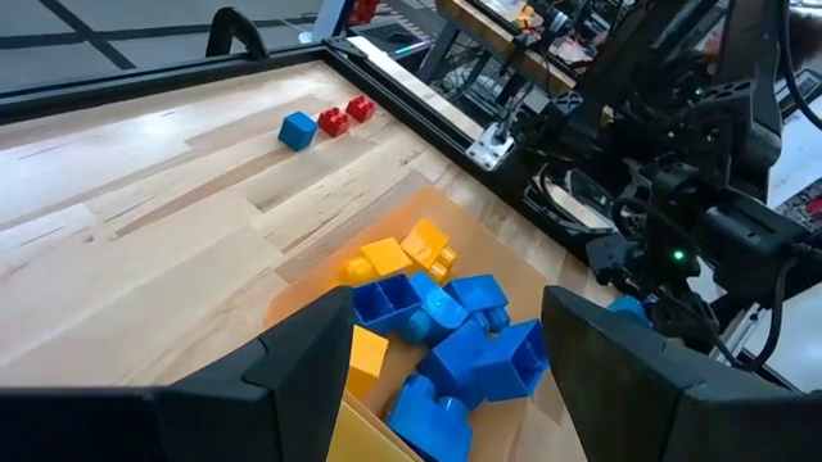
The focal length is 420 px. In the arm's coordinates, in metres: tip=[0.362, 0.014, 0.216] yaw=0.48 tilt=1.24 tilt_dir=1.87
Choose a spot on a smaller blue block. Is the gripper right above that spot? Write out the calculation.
Smaller blue block: pixel (511, 363)
Where the gripper would land: below the picture
Error right in the picture ~ 0.138 m
Error up in the picture ~ 0.095 m
Picture right, in the arm's axes = (cos(yaw), sin(yaw)) = (cos(0.48), sin(0.48)) = (0.887, 0.462)
Picture up, in the arm's axes = (-sin(yaw), cos(yaw)) = (-0.462, 0.887)
Move = error right * picture right + error up * picture up = 0.138 * (0.887, 0.462) + 0.095 * (-0.462, 0.887) = (0.079, 0.148) m
Goal = tip + move = (0.362, 0.014) + (0.079, 0.148) = (0.441, 0.162) m
Length of the move = sqrt(0.079**2 + 0.148**2) = 0.168 m
Lined up (within 0.02 m)? 0.168 >= 0.02, so no
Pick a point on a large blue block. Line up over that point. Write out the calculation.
Large blue block: pixel (441, 315)
Where the gripper would land: below the picture
Error right in the picture ~ 0.115 m
Error up in the picture ~ 0.168 m
Picture right, in the arm's axes = (cos(yaw), sin(yaw)) = (cos(0.48), sin(0.48)) = (0.887, 0.462)
Picture up, in the arm's axes = (-sin(yaw), cos(yaw)) = (-0.462, 0.887)
Move = error right * picture right + error up * picture up = 0.115 * (0.887, 0.462) + 0.168 * (-0.462, 0.887) = (0.024, 0.202) m
Goal = tip + move = (0.362, 0.014) + (0.024, 0.202) = (0.386, 0.216) m
Length of the move = sqrt(0.024**2 + 0.202**2) = 0.203 m
Lined up before moving (within 0.02 m)? 0.203 >= 0.02, so no
